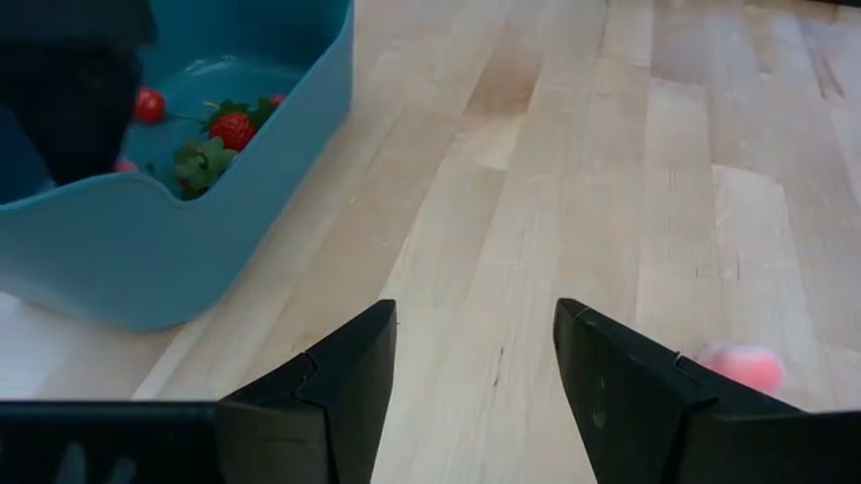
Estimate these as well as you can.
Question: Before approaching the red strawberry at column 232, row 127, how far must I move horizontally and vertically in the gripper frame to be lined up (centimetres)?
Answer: Left 14.5 cm and up 3.2 cm

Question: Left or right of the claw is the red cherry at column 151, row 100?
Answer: Left

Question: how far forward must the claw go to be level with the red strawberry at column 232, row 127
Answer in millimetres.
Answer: 199 mm

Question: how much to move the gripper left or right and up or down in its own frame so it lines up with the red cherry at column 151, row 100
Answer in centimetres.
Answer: Left 22.0 cm and up 4.8 cm

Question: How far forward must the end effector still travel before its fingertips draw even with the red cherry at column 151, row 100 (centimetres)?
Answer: 24.0 cm

